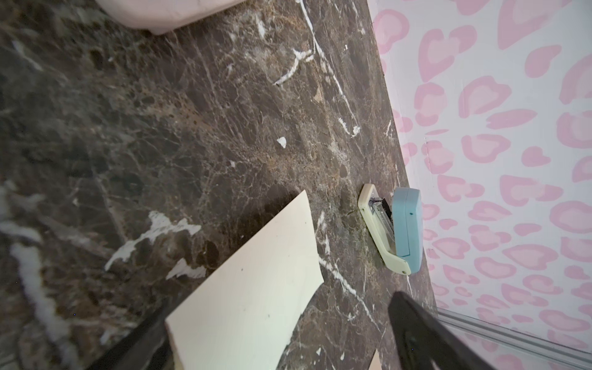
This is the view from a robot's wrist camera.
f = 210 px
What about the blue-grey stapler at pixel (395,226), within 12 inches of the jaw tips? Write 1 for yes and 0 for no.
1
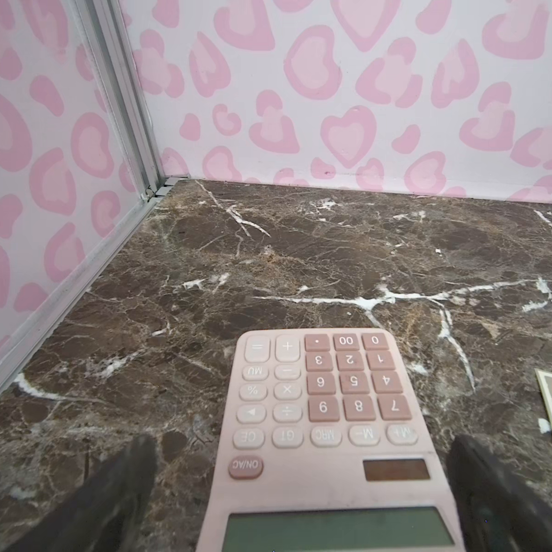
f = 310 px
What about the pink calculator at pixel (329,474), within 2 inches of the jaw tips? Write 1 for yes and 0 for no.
0
